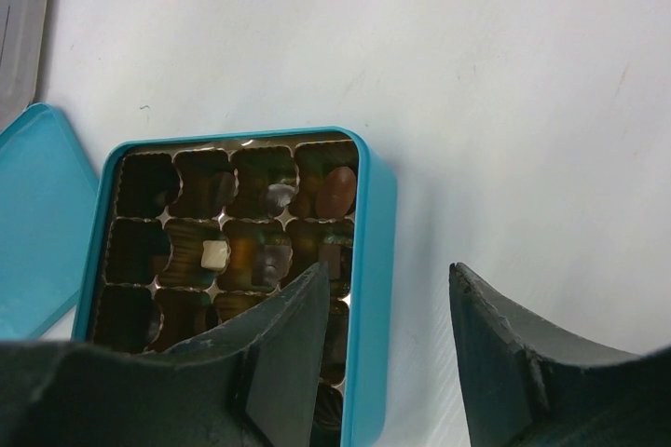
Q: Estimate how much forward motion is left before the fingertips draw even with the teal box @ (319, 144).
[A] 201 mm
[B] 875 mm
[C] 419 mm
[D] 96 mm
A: [D]
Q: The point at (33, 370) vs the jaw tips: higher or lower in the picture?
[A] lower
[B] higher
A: [A]
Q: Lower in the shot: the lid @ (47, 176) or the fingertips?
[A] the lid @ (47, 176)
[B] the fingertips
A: [B]
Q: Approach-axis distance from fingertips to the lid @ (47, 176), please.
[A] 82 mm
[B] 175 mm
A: [B]
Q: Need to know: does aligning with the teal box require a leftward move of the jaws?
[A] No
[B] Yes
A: [B]
